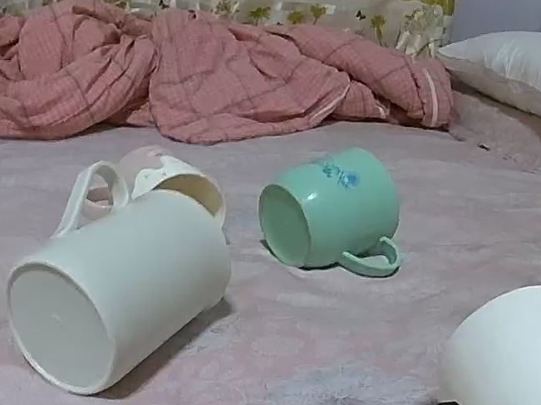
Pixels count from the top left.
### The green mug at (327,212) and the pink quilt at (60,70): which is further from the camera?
the pink quilt

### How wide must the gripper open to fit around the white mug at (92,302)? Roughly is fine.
8 cm

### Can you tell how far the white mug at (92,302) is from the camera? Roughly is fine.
22 cm

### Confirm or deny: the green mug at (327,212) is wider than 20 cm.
no

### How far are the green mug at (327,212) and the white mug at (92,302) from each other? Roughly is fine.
22 cm

